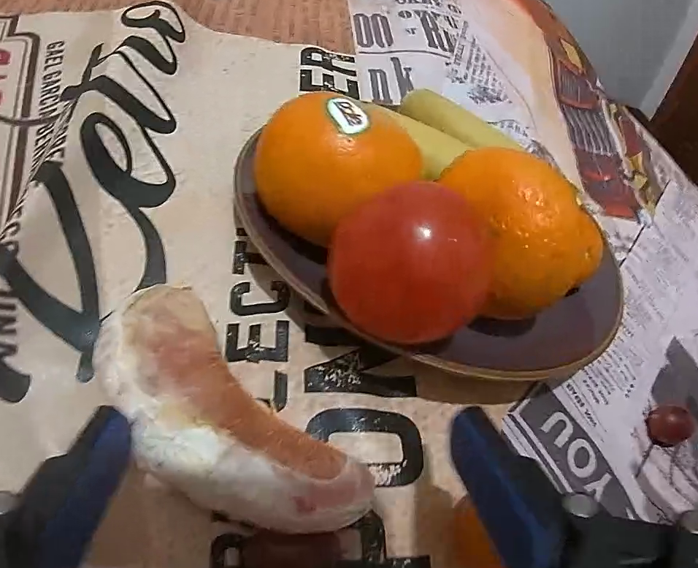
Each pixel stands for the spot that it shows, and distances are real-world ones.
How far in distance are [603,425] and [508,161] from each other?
0.389 ft

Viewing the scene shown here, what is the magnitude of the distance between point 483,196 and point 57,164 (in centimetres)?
17.2

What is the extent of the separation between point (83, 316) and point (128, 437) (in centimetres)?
7.1

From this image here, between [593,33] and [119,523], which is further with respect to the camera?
[593,33]

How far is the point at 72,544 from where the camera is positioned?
0.203 ft

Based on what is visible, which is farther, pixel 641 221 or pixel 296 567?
pixel 641 221

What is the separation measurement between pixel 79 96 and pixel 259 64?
127 mm

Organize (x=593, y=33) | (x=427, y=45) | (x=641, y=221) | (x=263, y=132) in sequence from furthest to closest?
(x=593, y=33)
(x=427, y=45)
(x=641, y=221)
(x=263, y=132)

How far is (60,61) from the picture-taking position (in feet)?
0.72

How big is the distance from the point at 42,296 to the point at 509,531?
0.17 m

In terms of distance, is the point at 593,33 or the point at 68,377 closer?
the point at 68,377

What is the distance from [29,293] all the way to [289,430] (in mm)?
108

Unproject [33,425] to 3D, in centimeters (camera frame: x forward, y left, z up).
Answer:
(11.5, 10.2, -4.7)

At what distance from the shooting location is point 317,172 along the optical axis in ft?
0.48

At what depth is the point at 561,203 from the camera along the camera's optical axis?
14.4 cm

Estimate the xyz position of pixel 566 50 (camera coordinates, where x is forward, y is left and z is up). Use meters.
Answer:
(0.413, -0.252, 0.258)

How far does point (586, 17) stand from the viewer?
4.266 ft

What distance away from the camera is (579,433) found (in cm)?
16.0

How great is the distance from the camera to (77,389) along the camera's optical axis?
0.13 m

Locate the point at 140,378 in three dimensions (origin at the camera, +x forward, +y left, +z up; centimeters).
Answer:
(11.6, 5.9, -2.7)

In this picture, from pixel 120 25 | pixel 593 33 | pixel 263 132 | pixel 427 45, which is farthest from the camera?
pixel 593 33

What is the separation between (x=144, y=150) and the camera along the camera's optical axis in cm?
20.1

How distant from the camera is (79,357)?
13.5cm
